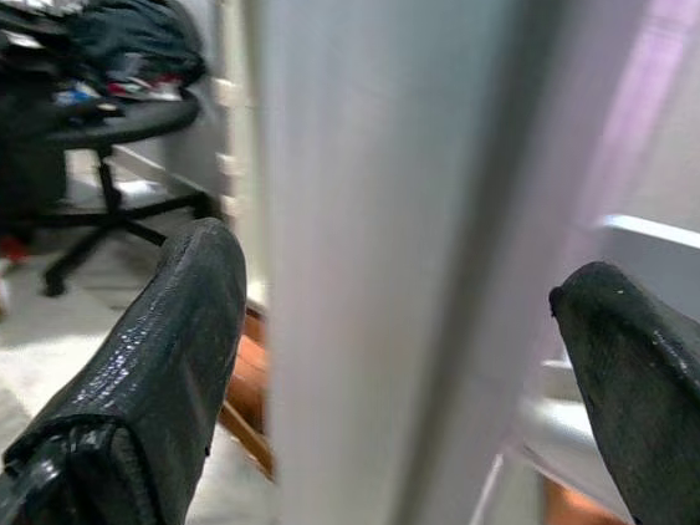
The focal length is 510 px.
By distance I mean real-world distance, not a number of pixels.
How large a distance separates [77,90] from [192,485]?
46.86 inches

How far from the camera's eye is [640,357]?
0.234 feet

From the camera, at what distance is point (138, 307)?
0.072 metres

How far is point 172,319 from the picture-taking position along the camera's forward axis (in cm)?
6.9

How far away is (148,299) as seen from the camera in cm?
7.3

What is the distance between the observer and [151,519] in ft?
0.206

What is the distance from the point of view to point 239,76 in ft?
2.641

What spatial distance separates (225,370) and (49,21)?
50.13 inches

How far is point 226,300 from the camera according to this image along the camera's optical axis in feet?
0.282

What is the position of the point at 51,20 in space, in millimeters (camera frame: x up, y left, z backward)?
(508, 627, -1081)

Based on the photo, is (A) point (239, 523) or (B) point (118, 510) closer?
(B) point (118, 510)

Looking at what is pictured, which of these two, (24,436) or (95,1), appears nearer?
(24,436)

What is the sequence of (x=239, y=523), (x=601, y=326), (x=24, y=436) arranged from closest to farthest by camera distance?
(x=24, y=436)
(x=601, y=326)
(x=239, y=523)

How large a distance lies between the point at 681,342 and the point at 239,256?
0.075m

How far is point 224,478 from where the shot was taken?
903 millimetres

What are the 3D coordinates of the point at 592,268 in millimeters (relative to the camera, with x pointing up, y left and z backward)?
(-1, -45, -92)

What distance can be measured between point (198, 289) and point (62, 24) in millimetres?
1278

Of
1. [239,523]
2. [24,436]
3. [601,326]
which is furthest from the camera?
[239,523]

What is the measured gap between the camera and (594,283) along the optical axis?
88mm

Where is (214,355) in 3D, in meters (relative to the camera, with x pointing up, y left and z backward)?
(-0.014, 0.021, -0.078)

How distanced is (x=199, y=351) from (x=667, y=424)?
66 millimetres

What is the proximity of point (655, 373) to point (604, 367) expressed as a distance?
13 millimetres
